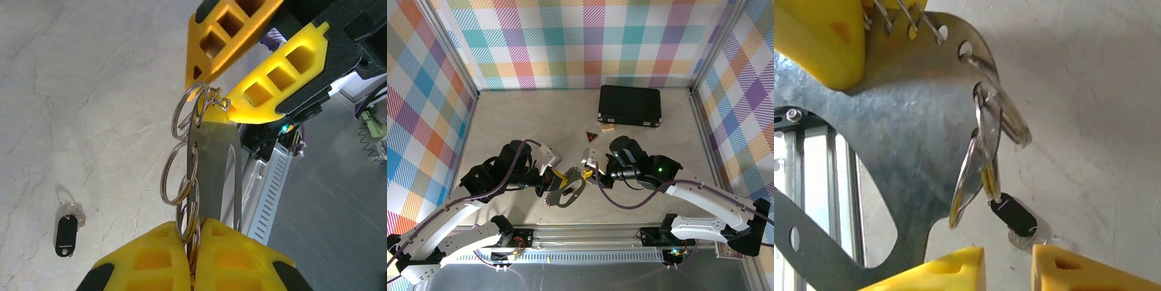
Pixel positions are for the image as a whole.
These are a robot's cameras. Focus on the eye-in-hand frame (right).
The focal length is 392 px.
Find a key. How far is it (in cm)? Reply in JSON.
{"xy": [1015, 214], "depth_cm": 34.7}
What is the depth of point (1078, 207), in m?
0.356
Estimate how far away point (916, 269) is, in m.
0.079
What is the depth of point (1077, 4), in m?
0.472
